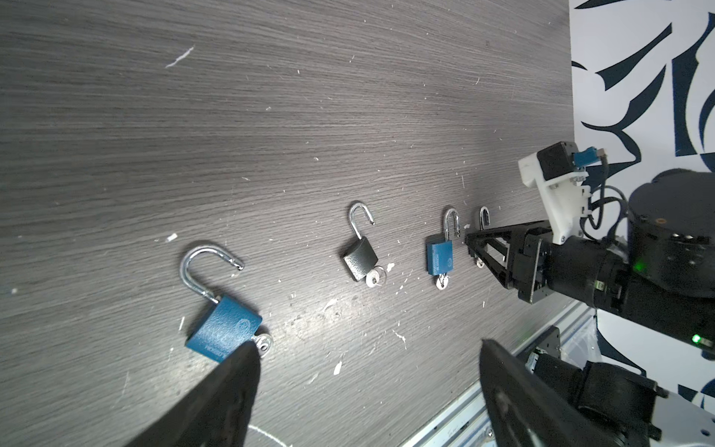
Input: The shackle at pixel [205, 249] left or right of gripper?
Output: left
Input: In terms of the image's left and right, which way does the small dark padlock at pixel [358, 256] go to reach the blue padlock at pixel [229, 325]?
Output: left
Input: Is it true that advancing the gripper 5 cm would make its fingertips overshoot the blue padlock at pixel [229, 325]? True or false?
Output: False
